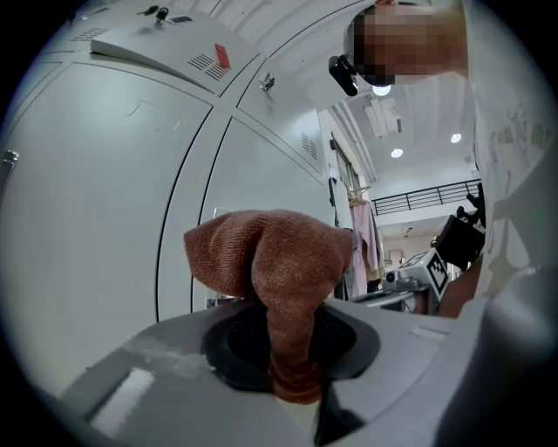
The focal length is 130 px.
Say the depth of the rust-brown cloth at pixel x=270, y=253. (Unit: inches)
2.7
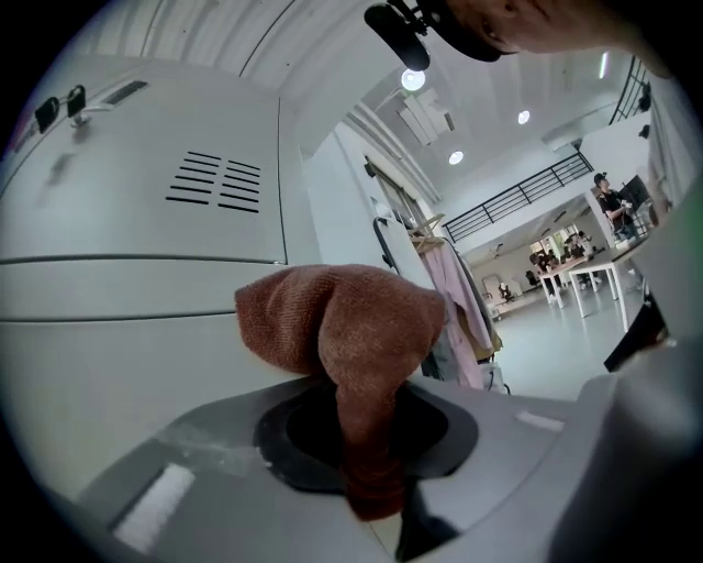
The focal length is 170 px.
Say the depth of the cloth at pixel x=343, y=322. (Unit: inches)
2.7
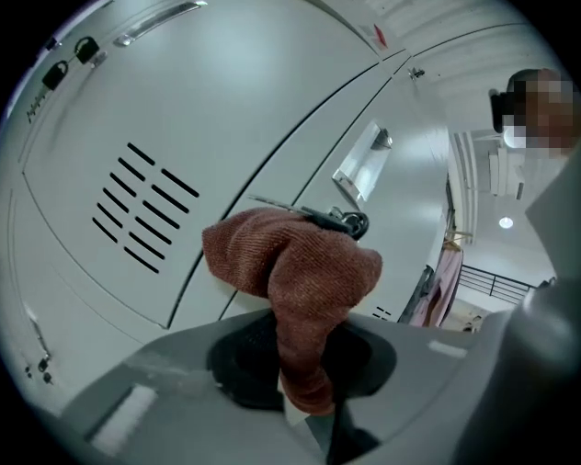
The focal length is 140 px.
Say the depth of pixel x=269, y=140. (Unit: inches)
3.3
